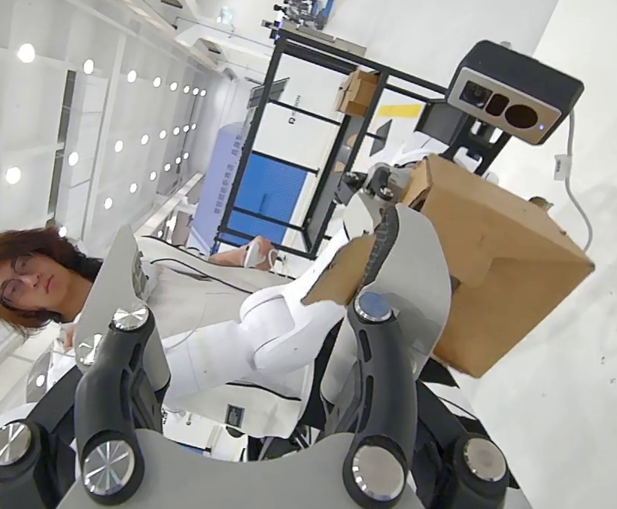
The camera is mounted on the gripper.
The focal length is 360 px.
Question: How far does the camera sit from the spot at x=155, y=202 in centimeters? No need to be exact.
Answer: 586

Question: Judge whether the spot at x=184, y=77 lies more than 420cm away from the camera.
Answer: Yes

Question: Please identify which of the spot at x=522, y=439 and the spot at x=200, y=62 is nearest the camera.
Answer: spot at x=522, y=439

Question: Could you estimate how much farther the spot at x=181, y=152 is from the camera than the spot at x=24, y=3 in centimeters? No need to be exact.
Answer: 312

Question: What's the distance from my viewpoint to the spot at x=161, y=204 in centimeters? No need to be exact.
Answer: 588

